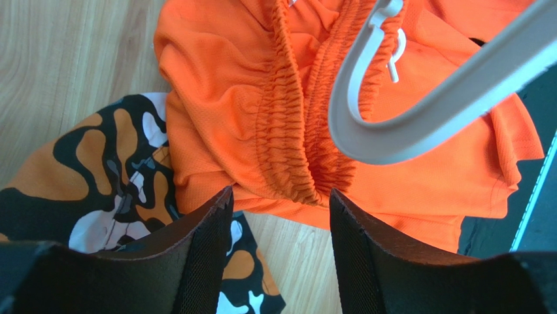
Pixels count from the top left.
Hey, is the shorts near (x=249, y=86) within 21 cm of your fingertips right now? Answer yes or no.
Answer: yes
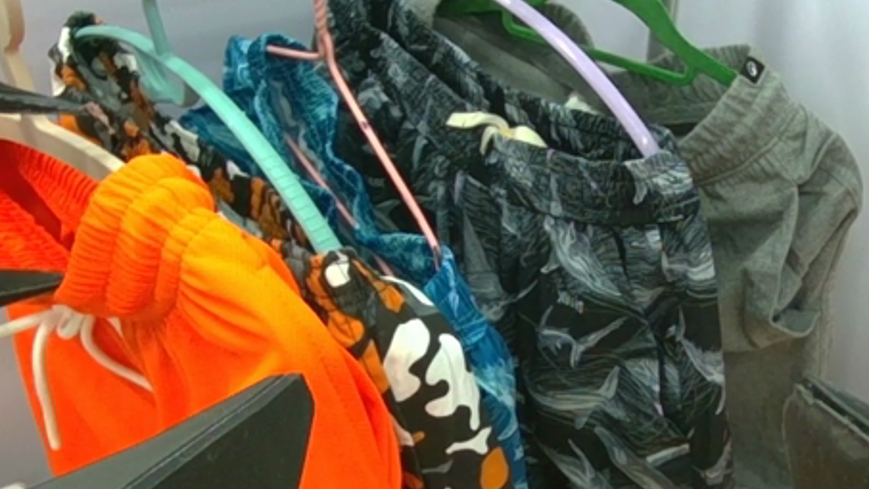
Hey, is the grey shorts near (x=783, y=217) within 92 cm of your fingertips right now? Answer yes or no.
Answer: yes
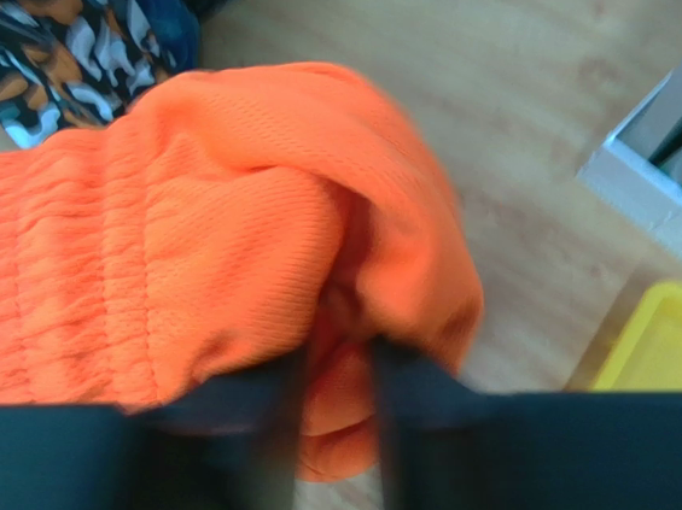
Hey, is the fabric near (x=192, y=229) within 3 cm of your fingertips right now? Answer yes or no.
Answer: no
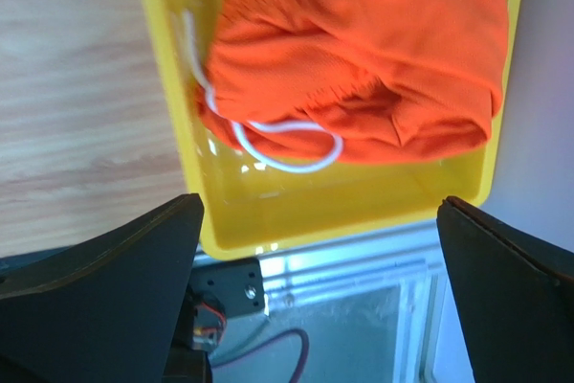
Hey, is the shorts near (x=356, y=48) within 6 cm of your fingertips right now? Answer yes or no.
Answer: no
